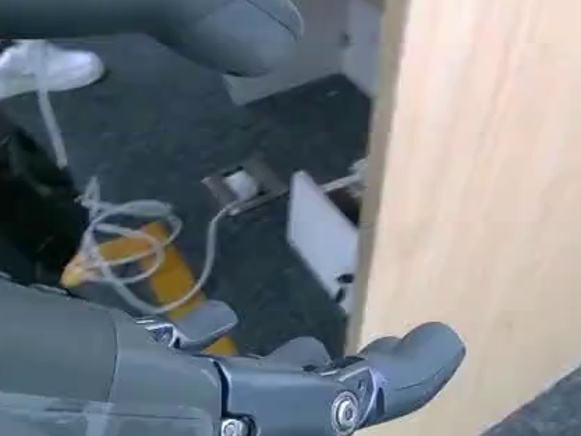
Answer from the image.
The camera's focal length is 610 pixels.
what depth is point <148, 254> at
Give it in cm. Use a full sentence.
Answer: From the look of it, point <148, 254> is 85.9 cm from the camera.
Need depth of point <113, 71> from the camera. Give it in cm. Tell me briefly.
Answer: The distance from the camera to point <113, 71> is 117.5 cm.
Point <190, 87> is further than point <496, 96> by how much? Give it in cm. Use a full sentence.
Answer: The additional distance from the camera to point <190, 87>, beyond point <496, 96>, is 85.2 cm.
